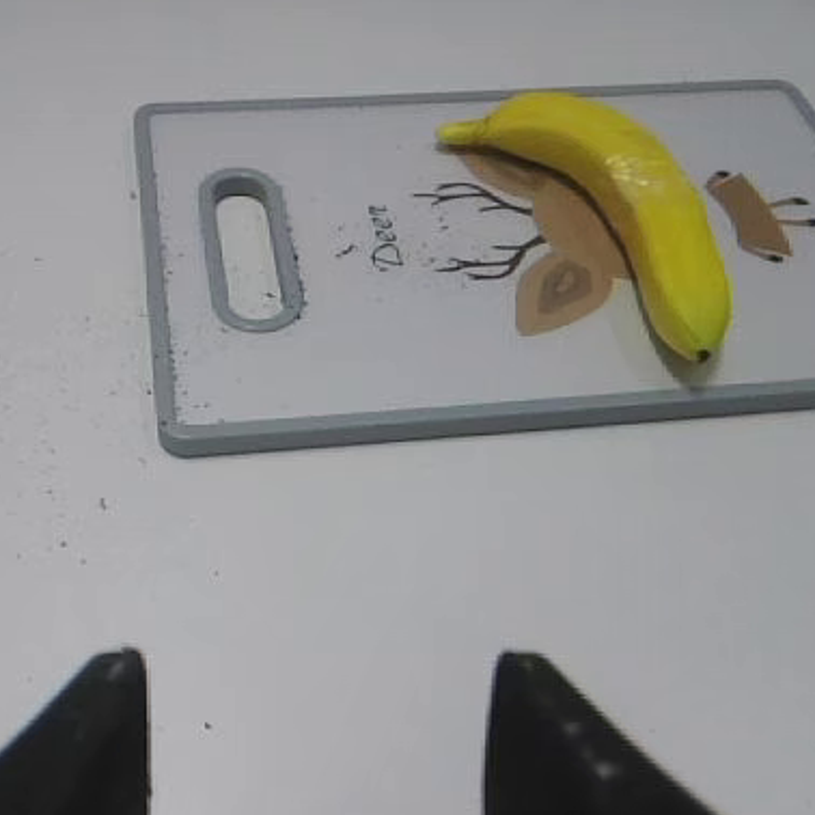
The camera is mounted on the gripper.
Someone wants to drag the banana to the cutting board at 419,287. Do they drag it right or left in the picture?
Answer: left
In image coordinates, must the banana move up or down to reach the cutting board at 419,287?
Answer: down
